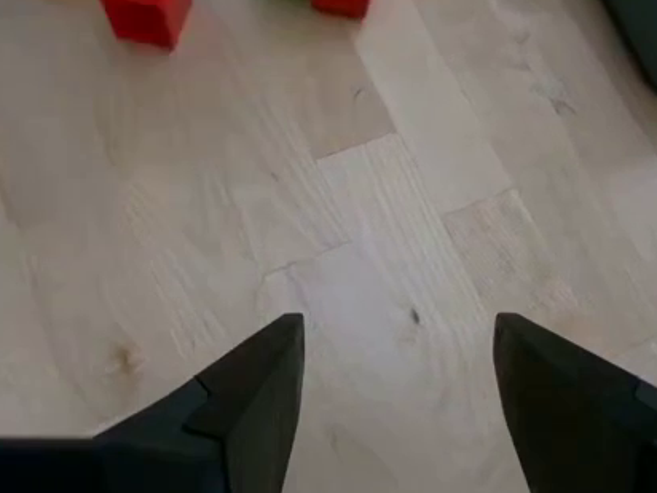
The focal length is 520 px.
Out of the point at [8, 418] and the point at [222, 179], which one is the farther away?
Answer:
The point at [222, 179].
